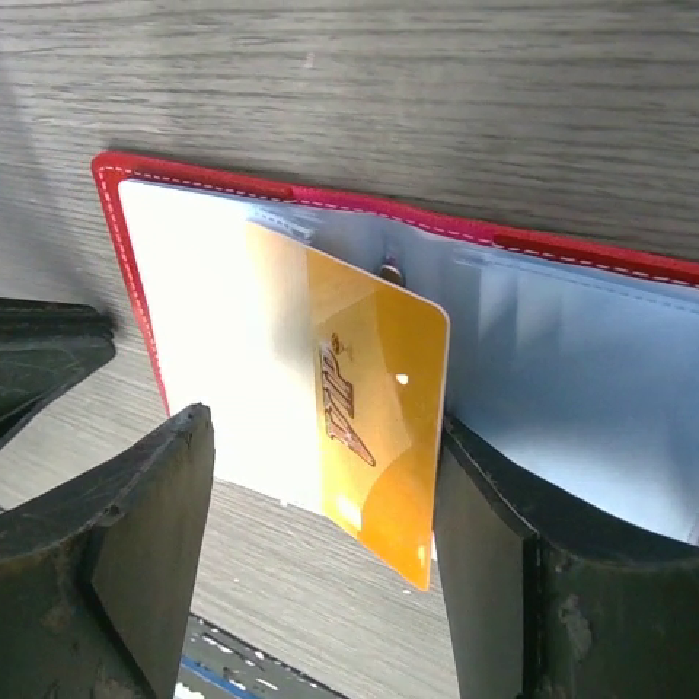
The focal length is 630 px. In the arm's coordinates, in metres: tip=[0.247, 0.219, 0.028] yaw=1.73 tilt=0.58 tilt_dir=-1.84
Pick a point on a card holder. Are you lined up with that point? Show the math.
Card holder: at (634, 379)
Spot straight below the gripper: (328, 412)
Offset right in the picture ~ 0.061 m
Offset up in the picture ~ 0.032 m
Picture right, in the arm's axes = (cos(yaw), sin(yaw)) = (cos(1.73), sin(1.73)) = (-0.159, 0.987)
Picture up, in the arm's axes = (-sin(yaw), cos(yaw)) = (-0.987, -0.159)
Move = offset right * picture right + offset up * picture up = 0.061 * (-0.159, 0.987) + 0.032 * (-0.987, -0.159) = (-0.041, 0.055) m
Goal = tip + move = (0.247, 0.219) + (-0.041, 0.055) = (0.206, 0.274) m
Distance to move = sqrt((-0.041)**2 + 0.055**2) = 0.069 m
Lined up (within 0.02 m)? 0.069 >= 0.02, so no
